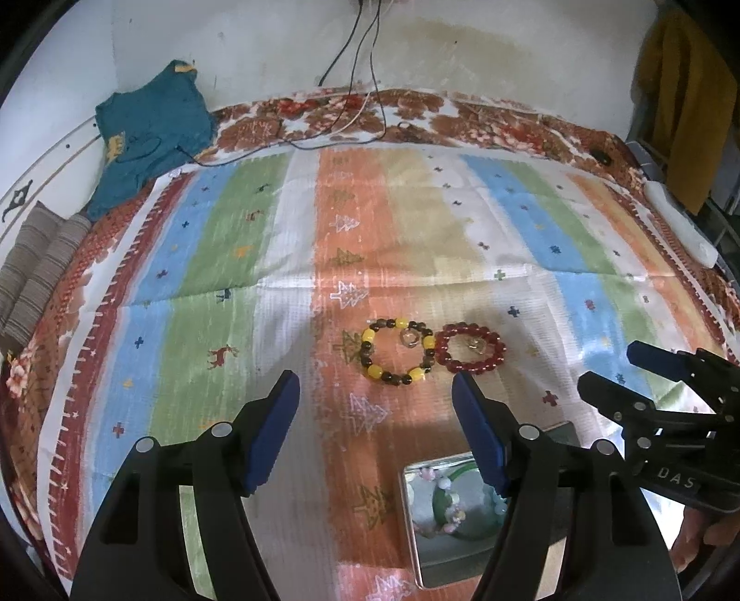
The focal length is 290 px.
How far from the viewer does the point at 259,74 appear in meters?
0.639

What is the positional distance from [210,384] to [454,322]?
26.2 cm

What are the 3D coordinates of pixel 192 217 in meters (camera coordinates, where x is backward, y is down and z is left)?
(-0.400, -0.150, 0.314)

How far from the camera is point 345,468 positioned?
20.0cm

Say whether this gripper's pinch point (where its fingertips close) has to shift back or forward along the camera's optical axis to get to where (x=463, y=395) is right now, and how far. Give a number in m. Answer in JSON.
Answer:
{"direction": "back", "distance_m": 0.026}

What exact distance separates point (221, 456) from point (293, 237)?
0.342 meters

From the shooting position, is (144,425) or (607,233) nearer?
(144,425)

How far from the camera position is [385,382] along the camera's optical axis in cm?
25.6

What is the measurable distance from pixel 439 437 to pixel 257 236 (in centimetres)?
34.0

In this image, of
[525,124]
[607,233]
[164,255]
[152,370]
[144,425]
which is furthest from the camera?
[525,124]

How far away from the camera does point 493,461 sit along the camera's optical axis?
6.9 cm

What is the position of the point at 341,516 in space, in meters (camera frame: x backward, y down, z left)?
(-0.173, 0.162, 0.026)

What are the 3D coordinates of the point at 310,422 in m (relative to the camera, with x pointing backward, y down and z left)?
(-0.222, 0.100, 0.055)

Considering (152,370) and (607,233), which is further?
(607,233)

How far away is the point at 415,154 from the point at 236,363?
533mm

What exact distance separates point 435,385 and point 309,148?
21.64 inches

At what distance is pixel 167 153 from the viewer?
19.99 inches

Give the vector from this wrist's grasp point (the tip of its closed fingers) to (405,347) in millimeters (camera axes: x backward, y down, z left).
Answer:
(-150, 8, -31)

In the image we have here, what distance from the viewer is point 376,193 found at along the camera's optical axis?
442mm

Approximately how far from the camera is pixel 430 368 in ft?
0.876

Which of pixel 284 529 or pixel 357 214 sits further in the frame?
pixel 357 214

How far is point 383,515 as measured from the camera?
0.178 metres

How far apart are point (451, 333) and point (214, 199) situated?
1.482ft

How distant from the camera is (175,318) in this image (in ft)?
0.916

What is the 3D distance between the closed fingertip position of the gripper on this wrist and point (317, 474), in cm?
12.7

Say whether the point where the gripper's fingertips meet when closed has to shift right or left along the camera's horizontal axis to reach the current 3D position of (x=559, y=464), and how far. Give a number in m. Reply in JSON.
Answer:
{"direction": "right", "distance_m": 0.051}

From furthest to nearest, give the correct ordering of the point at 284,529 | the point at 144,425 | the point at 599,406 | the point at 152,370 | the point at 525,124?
the point at 525,124, the point at 152,370, the point at 144,425, the point at 284,529, the point at 599,406
